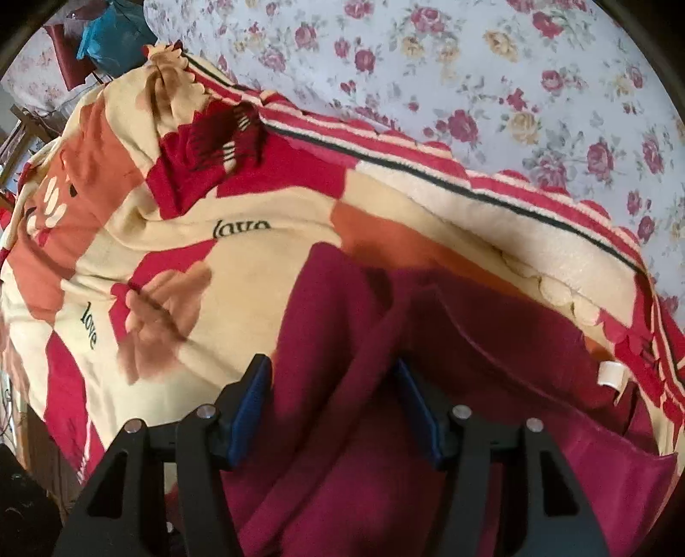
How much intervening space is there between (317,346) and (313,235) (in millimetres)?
87

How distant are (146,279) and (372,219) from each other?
0.652 ft

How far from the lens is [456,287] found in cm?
13.0

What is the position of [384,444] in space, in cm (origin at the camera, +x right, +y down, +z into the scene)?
(2.3, 6.5, 9.7)

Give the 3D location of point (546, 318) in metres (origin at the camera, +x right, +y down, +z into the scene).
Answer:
(0.129, 0.015, 0.117)

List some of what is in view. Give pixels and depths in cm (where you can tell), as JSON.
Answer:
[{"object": "small white tag", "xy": [613, 373]}, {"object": "dark red cloth", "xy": [343, 385]}, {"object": "white sheet", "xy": [493, 85]}, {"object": "thick blanket", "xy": [141, 239], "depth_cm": 21.5}]

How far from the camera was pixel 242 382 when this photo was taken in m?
0.091

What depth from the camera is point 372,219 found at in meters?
0.173

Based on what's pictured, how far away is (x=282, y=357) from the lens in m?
0.109

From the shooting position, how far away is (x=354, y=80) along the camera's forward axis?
16.3cm

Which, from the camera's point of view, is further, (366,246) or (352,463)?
(366,246)

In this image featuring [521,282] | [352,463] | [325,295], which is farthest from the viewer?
[521,282]

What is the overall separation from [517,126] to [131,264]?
0.347 m

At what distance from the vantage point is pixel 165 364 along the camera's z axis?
0.146m

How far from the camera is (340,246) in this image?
0.549 feet

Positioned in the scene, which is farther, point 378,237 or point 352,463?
point 378,237

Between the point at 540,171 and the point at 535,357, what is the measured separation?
12.7 cm

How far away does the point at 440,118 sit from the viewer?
15.0 cm
